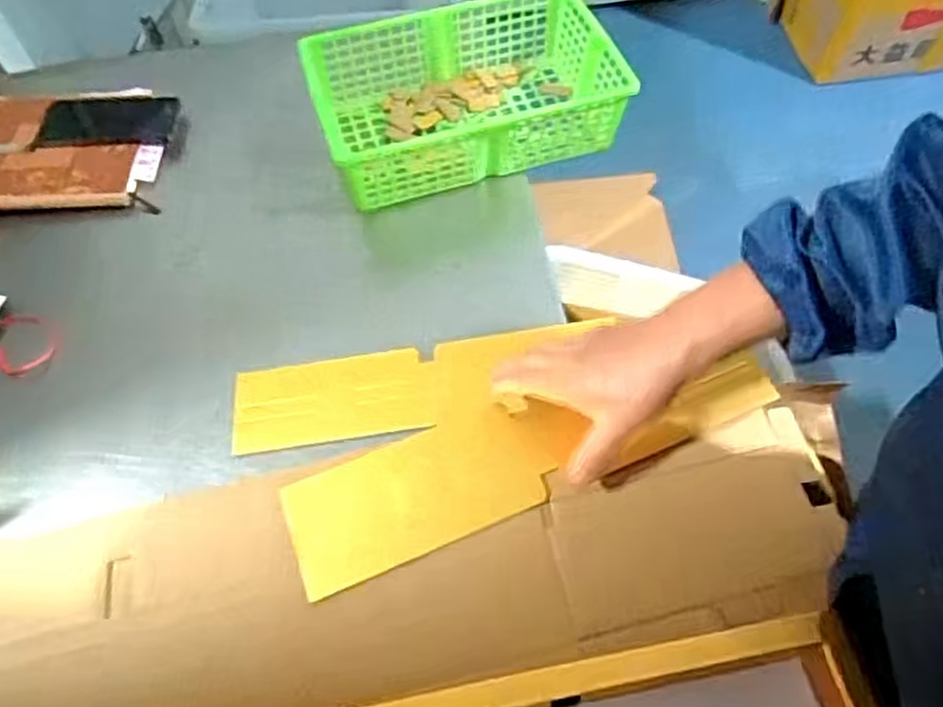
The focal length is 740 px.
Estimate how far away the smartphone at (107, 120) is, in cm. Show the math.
Opposite edges: (43, 120), (179, 120)
Real size parallel to the image plane ≈ 16.8 cm
Size in pixels = 179 - 43 = 136 px
Depth = focal length * real size / size in pixels = 740 * 16.8 / 136 = 91.4 cm
